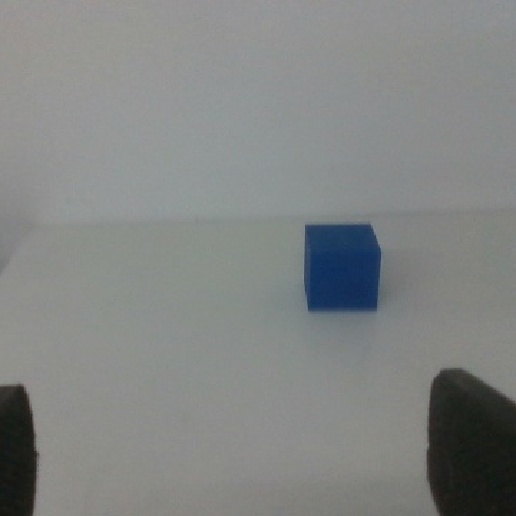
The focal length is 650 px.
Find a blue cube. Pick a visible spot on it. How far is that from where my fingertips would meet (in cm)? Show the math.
Where the fingertips would meet: pixel (243, 417), depth ≈ 11.9 cm
Blue cube: pixel (341, 244), depth ≈ 47.2 cm
Ahead = object depth - fingertip depth = 47.2 - 11.9 = 35.3 cm
Right of the fingertips ≈ 8.3 cm
Down from the fingertips ≈ -4.1 cm
Distance = √(ahead² + right² + down²) = √(35.3² + 8.3² + (-4.1)²) = 36.5 cm
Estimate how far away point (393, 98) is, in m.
0.587
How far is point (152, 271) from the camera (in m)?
0.562
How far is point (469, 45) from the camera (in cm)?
56.5
